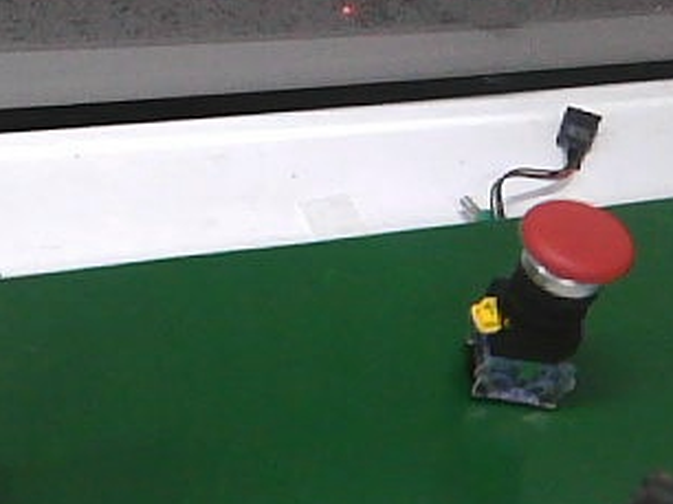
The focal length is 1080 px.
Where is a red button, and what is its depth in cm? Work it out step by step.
Position in the image: (572, 238)
Edges: (524, 242), (632, 242)
Apparent size = 632 - 524 = 108 px
Actual size ≈ 3.6 cm
Distance = focal length * actual size / apparent size = 1080 * 3.6 / 108 = 36.0 cm
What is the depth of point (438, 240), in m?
0.458
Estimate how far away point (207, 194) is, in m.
0.566
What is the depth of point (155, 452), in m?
0.369
